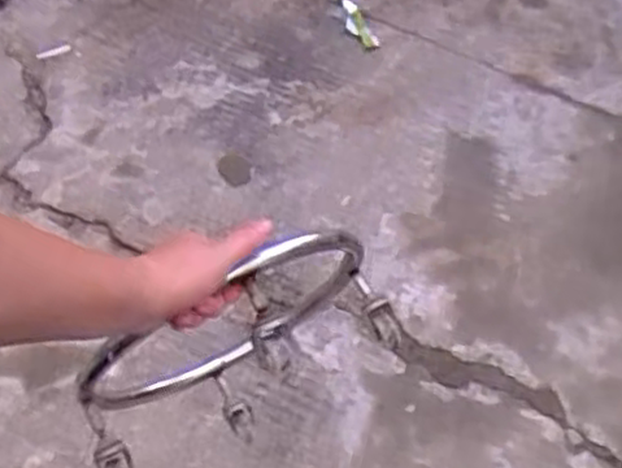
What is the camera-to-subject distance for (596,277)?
61.07 inches

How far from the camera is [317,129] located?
5.398ft

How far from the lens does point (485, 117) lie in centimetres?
171.8

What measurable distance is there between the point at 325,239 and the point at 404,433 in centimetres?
74.3

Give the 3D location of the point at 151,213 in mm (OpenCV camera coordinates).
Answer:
(-286, -36, 1492)

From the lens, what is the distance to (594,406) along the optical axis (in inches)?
55.18

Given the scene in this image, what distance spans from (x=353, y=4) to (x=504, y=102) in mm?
385

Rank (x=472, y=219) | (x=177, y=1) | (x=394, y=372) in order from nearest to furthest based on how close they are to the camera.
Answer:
(x=394, y=372) → (x=472, y=219) → (x=177, y=1)

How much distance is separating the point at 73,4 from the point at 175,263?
1326mm

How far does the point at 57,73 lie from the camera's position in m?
1.647

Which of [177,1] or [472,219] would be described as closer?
[472,219]

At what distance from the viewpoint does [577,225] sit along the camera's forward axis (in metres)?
1.604

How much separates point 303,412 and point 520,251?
0.497m

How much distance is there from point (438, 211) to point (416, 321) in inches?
9.45

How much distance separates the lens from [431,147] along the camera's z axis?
1660mm

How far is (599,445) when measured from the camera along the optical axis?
136.5 centimetres

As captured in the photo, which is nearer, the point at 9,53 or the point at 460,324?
the point at 460,324

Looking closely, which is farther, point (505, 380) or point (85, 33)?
point (85, 33)

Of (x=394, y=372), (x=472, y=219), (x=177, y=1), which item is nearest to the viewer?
(x=394, y=372)

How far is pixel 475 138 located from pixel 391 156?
0.594 feet

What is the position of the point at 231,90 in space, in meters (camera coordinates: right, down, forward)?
(-0.159, -0.288, 1.673)

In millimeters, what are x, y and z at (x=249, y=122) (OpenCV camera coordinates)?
(-120, -218, 1641)

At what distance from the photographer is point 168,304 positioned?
583 millimetres
